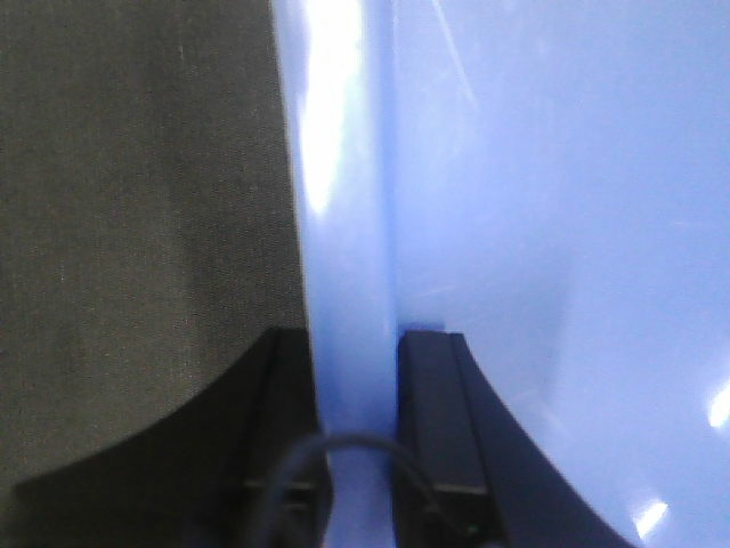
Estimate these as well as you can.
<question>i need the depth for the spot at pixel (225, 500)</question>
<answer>6 cm.</answer>
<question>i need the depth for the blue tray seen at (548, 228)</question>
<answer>13 cm.</answer>
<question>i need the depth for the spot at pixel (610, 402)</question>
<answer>15 cm.</answer>
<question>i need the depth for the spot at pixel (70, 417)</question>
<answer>28 cm.</answer>
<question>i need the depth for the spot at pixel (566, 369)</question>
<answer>14 cm.</answer>
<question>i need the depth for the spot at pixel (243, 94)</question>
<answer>27 cm.</answer>
